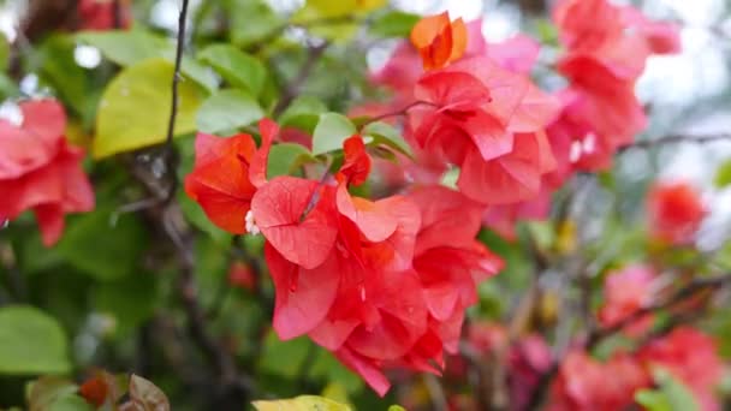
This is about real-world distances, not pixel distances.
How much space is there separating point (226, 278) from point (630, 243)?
1.47ft

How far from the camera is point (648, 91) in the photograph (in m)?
1.51

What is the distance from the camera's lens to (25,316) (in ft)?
1.91

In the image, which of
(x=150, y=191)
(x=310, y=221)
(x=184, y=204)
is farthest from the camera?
(x=150, y=191)

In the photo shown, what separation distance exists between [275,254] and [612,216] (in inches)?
30.5

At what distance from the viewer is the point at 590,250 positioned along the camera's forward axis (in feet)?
2.95

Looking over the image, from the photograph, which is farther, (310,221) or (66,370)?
(66,370)

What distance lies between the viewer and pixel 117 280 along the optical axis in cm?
66

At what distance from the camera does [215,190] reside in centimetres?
37

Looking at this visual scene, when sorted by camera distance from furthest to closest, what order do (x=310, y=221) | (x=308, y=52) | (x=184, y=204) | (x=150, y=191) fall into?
(x=308, y=52)
(x=150, y=191)
(x=184, y=204)
(x=310, y=221)

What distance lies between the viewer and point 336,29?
67 centimetres

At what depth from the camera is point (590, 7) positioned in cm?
50

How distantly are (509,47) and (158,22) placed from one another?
1.47ft

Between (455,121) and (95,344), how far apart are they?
1.95ft

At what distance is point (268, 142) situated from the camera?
0.36 metres

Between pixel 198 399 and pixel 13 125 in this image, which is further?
pixel 198 399

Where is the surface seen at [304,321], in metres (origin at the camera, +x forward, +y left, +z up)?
(0.36, 0.03, -0.05)

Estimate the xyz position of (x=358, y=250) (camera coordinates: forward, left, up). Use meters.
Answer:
(0.36, 0.00, -0.02)

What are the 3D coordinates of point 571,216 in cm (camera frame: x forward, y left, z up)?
(92, -23, -1)

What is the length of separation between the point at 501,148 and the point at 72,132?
36 cm

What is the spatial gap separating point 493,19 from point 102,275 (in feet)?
3.12

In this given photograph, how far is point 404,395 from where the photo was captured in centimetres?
82

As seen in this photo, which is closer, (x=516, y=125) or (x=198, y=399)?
(x=516, y=125)
